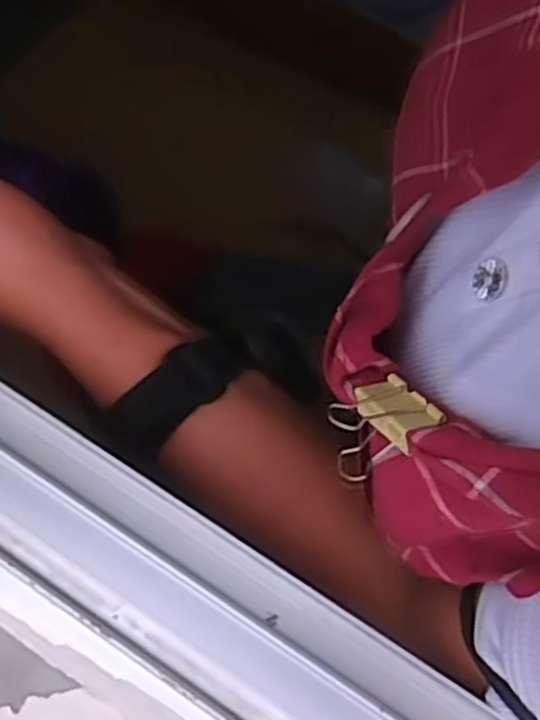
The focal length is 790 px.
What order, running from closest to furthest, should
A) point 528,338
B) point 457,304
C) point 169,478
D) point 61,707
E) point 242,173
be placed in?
point 528,338 → point 457,304 → point 61,707 → point 169,478 → point 242,173

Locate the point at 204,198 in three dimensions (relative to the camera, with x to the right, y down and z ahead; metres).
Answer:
(-0.107, -0.269, 1.370)

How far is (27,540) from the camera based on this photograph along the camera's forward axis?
293 mm

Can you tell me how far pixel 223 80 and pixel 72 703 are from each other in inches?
46.10

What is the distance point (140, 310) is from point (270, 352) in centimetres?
6.5

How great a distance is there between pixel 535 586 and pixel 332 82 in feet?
3.990

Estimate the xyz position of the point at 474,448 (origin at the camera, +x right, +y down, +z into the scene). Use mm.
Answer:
(54, 23, 203)

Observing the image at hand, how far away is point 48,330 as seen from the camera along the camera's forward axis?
0.339 m

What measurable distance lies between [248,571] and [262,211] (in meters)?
1.149

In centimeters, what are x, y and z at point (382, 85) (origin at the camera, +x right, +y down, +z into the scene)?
(18.8, -45.0, 133.9)

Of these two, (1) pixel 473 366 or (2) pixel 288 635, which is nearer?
(1) pixel 473 366

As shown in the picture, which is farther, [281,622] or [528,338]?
[281,622]

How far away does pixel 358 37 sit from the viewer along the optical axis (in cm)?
129.9

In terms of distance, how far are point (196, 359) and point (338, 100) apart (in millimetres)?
1105

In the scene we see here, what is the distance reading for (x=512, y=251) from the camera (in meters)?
0.229

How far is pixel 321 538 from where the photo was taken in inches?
11.91

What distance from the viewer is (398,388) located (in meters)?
0.237

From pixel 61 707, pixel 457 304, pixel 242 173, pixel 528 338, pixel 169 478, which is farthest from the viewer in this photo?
pixel 242 173

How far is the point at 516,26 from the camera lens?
0.774 ft

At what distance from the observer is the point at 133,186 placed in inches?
52.94

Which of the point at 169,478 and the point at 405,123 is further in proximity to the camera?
the point at 169,478

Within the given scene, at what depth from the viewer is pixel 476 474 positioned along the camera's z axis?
202 millimetres

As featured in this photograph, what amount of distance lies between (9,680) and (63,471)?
77 millimetres
